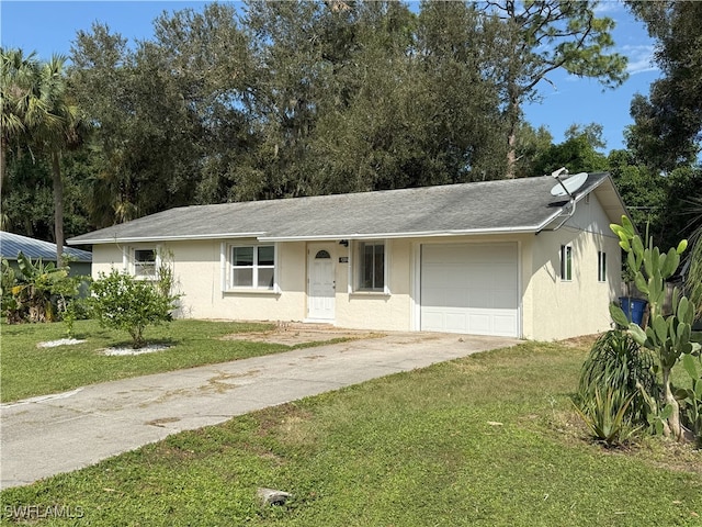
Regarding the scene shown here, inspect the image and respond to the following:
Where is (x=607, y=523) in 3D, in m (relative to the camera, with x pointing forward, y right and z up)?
(3.75, 1.65, -1.67)

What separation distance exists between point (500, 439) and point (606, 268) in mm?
13982

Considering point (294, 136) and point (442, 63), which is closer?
point (442, 63)

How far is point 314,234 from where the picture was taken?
599 inches

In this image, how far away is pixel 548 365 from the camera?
32.1 ft

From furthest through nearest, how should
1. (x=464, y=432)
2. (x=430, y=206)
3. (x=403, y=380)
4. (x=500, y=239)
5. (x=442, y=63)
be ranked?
(x=442, y=63) > (x=430, y=206) > (x=500, y=239) > (x=403, y=380) > (x=464, y=432)

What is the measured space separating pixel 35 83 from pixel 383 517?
22.5 metres

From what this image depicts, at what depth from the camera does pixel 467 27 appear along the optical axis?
24.6 meters

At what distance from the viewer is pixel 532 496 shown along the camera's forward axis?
4.10 metres

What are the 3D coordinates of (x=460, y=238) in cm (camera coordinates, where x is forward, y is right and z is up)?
(1365, 256, 58)

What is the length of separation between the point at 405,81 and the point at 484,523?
22.1 m

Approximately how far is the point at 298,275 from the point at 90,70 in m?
17.3

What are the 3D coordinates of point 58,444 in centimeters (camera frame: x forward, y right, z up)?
(525, -263, -163)

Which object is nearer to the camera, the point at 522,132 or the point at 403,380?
the point at 403,380

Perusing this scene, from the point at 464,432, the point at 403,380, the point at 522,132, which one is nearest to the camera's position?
the point at 464,432

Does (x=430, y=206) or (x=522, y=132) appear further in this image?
(x=522, y=132)

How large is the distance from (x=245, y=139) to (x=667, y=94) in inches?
740

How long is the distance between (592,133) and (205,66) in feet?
94.0

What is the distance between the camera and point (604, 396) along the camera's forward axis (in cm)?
528

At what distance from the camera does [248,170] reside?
27891 mm

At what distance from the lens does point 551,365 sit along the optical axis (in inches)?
385

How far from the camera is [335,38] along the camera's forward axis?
1169 inches

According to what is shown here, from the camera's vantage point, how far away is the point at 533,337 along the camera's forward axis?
12.9m
